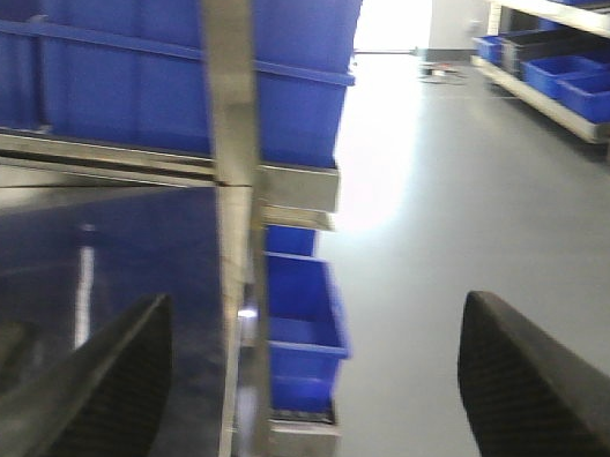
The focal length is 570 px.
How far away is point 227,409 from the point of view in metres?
0.450

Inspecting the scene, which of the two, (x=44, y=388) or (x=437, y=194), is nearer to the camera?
(x=44, y=388)

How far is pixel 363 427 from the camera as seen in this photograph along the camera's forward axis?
1.493 m

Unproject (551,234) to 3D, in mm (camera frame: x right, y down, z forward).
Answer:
(1025, 26, 2373)

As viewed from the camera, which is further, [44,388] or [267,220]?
[267,220]

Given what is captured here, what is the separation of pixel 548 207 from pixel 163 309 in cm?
274.3

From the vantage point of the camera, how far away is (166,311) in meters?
0.122

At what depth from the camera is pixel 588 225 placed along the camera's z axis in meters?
2.461

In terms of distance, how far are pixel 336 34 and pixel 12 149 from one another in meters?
0.498

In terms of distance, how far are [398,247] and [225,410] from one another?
1.854 m

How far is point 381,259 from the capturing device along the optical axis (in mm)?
2183

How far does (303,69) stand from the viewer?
83.6 cm

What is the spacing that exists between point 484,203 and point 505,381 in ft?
8.670

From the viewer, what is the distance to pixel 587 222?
8.141ft

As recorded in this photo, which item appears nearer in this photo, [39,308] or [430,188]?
[39,308]

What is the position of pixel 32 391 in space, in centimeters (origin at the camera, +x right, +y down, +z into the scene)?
(-3.9, 2.3, 8.5)

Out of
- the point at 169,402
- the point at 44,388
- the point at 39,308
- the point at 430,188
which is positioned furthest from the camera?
the point at 430,188

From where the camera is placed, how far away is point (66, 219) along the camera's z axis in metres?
0.748

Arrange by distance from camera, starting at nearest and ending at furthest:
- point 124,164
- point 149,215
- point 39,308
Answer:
point 39,308
point 149,215
point 124,164

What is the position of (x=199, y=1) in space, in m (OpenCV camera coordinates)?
(-0.147, -0.318, 0.786)

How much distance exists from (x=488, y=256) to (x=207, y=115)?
1623mm

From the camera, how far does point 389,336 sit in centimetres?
179.8

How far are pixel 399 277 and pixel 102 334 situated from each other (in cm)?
201.6
